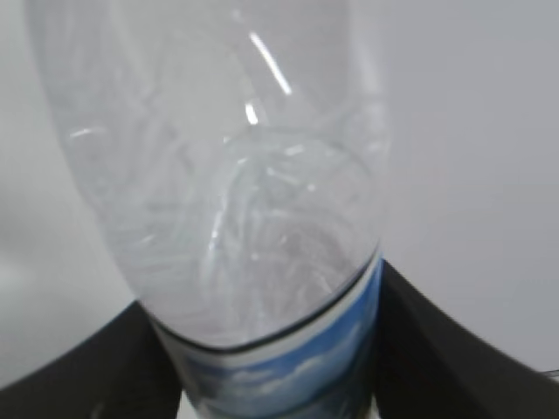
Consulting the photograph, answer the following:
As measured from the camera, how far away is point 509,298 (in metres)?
0.307

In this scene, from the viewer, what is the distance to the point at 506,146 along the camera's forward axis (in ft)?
0.929

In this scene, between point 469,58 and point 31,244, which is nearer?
point 31,244

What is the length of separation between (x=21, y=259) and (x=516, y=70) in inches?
11.44

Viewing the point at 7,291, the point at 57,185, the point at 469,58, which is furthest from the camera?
the point at 469,58

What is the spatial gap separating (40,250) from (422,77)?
0.232 meters

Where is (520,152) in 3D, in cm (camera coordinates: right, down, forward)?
(15.7, -2.7, 28.5)

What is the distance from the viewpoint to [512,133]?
0.282m

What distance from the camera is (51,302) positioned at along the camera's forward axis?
0.181m

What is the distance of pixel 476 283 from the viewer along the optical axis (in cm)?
30.5

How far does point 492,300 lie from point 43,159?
29.7 centimetres

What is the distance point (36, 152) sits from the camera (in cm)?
19.7

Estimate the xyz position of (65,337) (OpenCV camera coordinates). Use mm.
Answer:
(-92, 61, 184)

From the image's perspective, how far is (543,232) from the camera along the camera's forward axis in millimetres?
298

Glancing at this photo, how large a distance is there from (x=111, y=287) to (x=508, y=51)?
0.271 meters

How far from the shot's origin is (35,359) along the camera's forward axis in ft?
0.549

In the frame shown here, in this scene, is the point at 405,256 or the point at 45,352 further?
the point at 405,256
